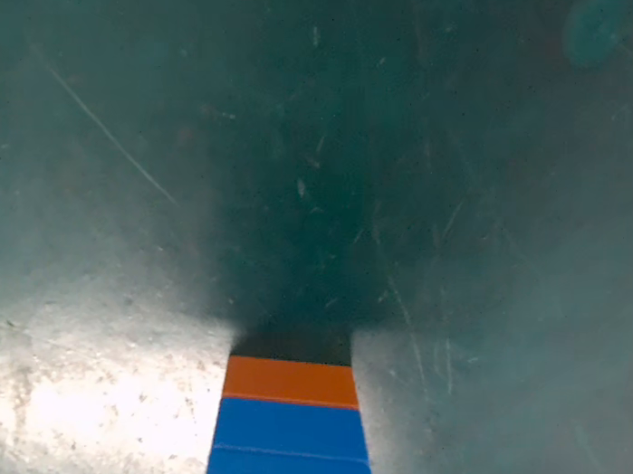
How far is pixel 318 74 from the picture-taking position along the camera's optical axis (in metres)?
0.140

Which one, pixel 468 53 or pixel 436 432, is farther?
pixel 436 432

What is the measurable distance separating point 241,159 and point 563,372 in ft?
0.311

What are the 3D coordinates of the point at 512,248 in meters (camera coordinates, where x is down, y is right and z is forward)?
(0.004, 0.045, 0.152)

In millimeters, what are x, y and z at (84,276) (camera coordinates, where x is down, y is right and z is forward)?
(9, -58, 146)

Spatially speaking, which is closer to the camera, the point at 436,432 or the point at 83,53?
the point at 83,53

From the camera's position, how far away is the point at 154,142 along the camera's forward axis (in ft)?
0.463

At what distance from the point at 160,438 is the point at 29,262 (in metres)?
0.055

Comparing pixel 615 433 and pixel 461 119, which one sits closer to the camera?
pixel 461 119

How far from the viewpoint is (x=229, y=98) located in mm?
140

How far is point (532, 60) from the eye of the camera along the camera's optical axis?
0.470ft

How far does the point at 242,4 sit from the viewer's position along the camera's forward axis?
13.6cm

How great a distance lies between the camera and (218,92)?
5.50 inches

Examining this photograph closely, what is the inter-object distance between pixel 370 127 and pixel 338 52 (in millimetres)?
16

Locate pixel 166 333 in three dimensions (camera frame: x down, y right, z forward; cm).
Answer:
(2.3, -3.8, 15.0)

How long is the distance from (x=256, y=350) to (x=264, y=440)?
34mm

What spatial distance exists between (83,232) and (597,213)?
0.120 metres

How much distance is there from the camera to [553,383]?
160 mm

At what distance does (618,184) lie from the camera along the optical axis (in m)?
0.150

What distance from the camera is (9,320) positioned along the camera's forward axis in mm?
147

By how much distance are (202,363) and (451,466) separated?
73mm
